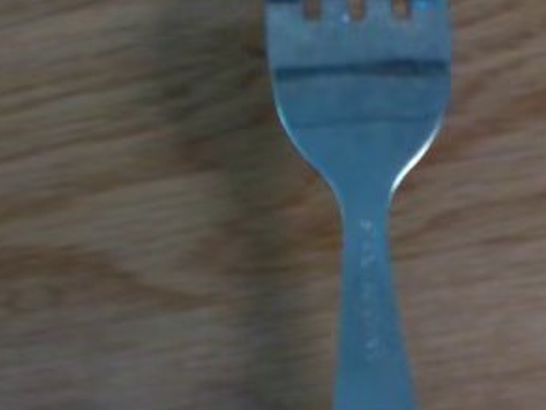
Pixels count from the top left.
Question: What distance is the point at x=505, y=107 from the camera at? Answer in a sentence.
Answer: Its depth is about 19 cm.

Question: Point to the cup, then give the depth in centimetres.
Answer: This photo doesn't show any cup.

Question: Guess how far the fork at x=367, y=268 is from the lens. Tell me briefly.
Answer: Around 16 cm.

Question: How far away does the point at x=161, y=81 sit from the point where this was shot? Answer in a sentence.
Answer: Its depth is about 19 cm.

